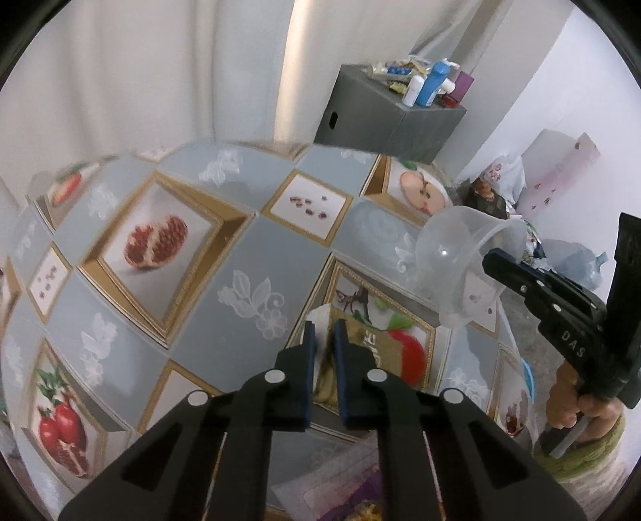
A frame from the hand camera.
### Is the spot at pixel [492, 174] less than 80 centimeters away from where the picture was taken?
no

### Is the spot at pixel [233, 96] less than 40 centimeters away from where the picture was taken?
no

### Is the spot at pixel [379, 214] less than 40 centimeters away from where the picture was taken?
yes

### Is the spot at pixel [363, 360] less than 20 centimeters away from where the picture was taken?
yes

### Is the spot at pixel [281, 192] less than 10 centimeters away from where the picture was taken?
no

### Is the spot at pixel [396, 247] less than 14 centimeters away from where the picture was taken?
no

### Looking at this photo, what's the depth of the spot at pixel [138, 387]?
13.2 centimeters

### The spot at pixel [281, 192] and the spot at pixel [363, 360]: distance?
18.4 centimeters

